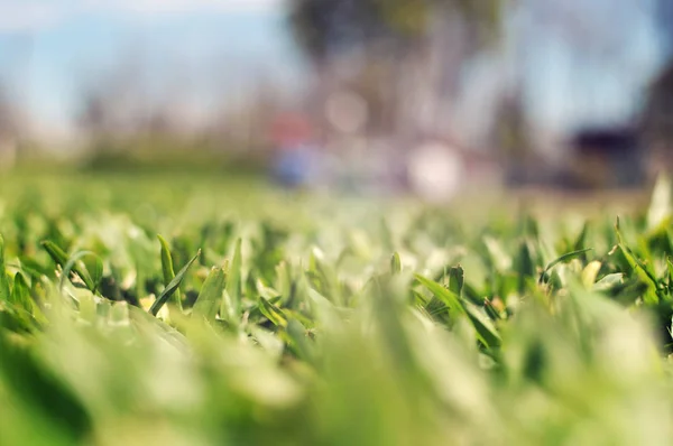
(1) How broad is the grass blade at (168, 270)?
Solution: 0.4 centimetres
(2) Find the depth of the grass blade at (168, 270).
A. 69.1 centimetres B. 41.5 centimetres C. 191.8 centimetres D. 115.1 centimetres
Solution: B
